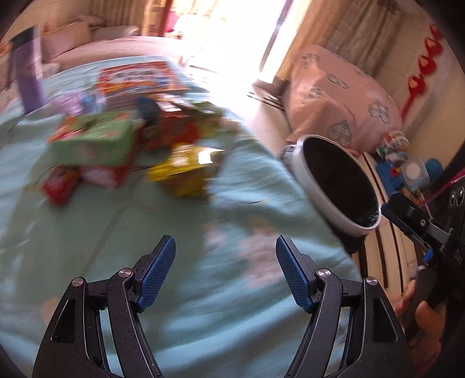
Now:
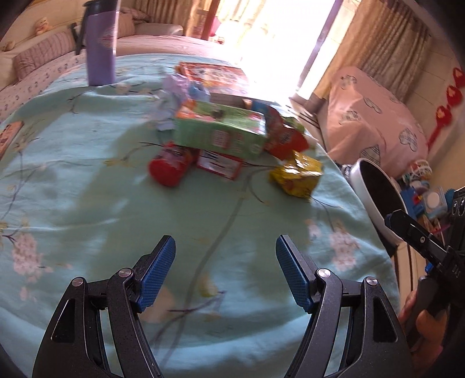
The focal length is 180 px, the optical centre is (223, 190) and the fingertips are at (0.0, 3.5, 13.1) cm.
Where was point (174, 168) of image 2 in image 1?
[56, 189]
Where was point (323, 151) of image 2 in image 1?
[248, 134]
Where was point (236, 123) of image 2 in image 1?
[97, 132]
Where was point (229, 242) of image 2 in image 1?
[104, 257]
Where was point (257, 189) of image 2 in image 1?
[143, 195]
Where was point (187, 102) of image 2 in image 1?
[65, 121]
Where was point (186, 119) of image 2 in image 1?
[55, 141]
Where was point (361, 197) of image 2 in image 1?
[303, 183]
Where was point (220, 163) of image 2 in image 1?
[100, 174]
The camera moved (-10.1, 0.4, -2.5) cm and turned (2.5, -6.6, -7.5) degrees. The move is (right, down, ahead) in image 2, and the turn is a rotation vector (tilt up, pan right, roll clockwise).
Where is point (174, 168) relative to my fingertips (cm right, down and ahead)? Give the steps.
Same point in image 1: (56, 189)
Lens distortion: too large to triangulate
Depth ~ 15.8 cm
Right of the camera = (x - centre x) * depth / focal length = (174 - 223) * 15.8 / 180 = -4.3 cm
Down from the camera = (y - centre y) * depth / focal length = (168 - 190) * 15.8 / 180 = -1.9 cm
From the fingertips = (right, down, depth) - fingertips = (-4.3, -1.9, 15.8) - (0.0, 3.5, 13.1) = (-4.3, -5.4, 2.7) cm
Between the fingers? no
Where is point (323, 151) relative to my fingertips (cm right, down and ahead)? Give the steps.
Same point in image 1: (248, 134)
Lens distortion: too large to triangulate
Depth ~ 28.3 cm
Right of the camera ~ 17.9 cm
Down from the camera ~ -7.1 cm
From the fingertips = (right, down, depth) - fingertips = (17.9, -7.1, 28.3) - (0.0, 3.5, 13.1) = (17.9, -10.6, 15.2) cm
Between the fingers? no
